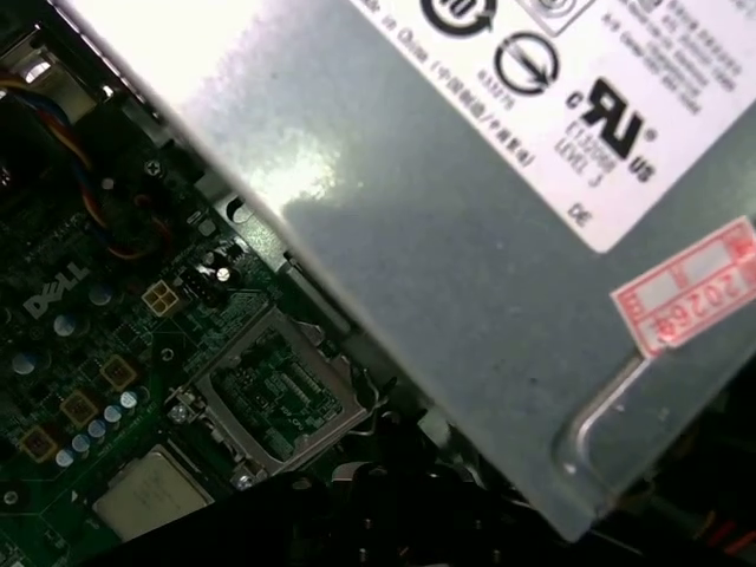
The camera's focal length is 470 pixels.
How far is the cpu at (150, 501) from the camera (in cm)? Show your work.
Actual size: about 3.3 cm
Endpoints: (117, 533), (185, 469)
Apparent size = sqrt((185 - 117)^2 + (533 - 469)^2) = 93 px
Depth = focal length * actual size / apparent size = 470 * 3.3 / 93 = 16.7 cm
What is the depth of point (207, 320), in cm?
17.8
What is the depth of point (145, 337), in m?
0.176
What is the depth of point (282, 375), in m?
0.179
